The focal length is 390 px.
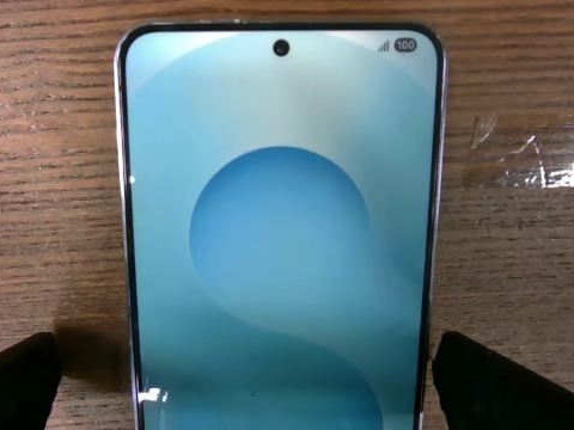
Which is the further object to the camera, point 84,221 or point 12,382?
point 84,221

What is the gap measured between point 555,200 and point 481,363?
49 mm

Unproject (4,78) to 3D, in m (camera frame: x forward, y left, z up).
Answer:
(0.085, 0.067, 0.032)

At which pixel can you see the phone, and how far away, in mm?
[280,240], 91 mm

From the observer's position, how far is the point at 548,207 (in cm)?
10.4

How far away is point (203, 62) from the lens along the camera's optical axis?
0.083 meters

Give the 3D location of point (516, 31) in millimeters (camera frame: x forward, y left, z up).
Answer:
(97, -54, 43)

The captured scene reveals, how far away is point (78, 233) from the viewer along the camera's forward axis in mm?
92

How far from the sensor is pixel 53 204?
3.56 inches

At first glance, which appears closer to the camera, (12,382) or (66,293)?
(12,382)

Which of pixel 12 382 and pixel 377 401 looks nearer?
pixel 12 382

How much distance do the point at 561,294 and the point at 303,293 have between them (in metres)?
0.070

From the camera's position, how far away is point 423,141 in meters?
0.092

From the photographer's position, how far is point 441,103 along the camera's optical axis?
9.2 cm

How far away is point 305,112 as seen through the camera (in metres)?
0.087

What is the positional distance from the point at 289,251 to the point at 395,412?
0.168 feet

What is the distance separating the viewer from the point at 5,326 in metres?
0.093

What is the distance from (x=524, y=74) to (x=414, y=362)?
7.5cm
